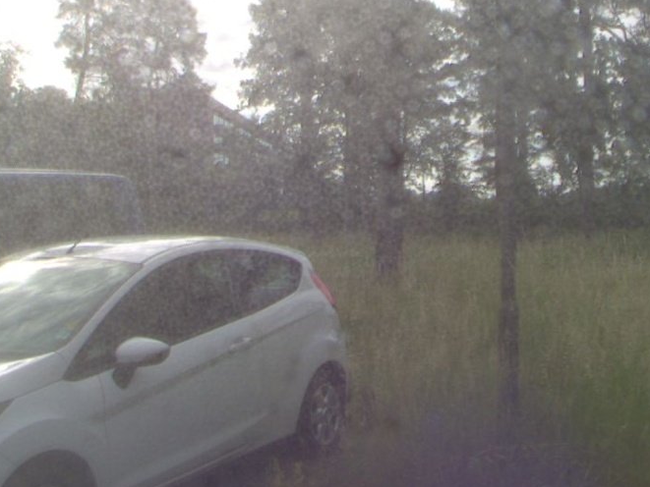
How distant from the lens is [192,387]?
5.05 m

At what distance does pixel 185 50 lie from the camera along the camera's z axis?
62.2 metres

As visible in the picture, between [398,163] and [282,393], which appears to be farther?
[398,163]

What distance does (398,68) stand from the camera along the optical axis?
57.1 feet

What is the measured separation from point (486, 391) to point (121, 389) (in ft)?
6.06

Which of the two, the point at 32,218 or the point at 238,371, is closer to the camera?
the point at 238,371

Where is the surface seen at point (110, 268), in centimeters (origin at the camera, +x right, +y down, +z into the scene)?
(-120, 13, 536)

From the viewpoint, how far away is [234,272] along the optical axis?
569 centimetres

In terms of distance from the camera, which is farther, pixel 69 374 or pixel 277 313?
pixel 277 313

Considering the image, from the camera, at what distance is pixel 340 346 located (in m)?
6.50

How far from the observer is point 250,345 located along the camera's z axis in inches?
217

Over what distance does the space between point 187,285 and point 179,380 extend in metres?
0.83

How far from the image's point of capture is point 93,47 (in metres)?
65.9

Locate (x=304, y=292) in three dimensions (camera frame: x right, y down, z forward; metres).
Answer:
(-0.14, 0.30, 6.30)

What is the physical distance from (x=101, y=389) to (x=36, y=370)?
0.34 m

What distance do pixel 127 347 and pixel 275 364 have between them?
1.34 m

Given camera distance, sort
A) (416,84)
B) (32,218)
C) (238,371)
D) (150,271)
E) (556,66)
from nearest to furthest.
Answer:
1. (150,271)
2. (238,371)
3. (32,218)
4. (556,66)
5. (416,84)

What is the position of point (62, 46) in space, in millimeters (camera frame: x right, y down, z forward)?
(-18419, -13272, 67224)

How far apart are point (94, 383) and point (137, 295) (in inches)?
23.3

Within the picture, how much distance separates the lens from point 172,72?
67.2 metres

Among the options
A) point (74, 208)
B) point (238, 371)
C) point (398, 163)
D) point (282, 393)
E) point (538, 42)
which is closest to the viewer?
point (238, 371)

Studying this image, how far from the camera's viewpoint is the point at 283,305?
6.01m

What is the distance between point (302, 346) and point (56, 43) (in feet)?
213
